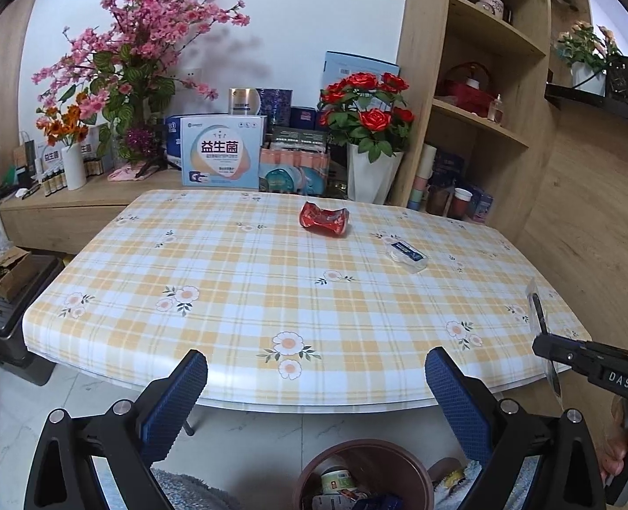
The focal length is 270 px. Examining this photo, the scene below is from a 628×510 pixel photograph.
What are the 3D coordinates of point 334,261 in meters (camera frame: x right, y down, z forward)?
(0.037, 0.012, 0.499)

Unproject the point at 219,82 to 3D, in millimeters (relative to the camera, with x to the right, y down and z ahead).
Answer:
(-375, -701, 885)

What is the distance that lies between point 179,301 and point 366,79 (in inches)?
25.84

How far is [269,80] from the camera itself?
89.4cm

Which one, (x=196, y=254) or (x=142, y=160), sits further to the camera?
(x=142, y=160)

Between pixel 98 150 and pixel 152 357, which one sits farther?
pixel 98 150

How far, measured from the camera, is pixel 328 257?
0.51m

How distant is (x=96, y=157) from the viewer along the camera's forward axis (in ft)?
2.90

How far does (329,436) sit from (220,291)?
55.9cm

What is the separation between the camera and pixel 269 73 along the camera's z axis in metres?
0.88

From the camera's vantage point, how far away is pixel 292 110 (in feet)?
2.87

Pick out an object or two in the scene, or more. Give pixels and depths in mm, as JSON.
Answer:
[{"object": "bin", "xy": [362, 453], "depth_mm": 454}]

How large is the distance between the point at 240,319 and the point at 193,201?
0.44 metres

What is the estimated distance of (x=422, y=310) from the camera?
414 millimetres

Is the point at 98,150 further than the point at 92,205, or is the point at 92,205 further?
the point at 98,150

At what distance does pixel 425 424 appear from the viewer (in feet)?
2.27

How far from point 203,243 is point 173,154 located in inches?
27.03

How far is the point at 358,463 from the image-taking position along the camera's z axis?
48.8 centimetres
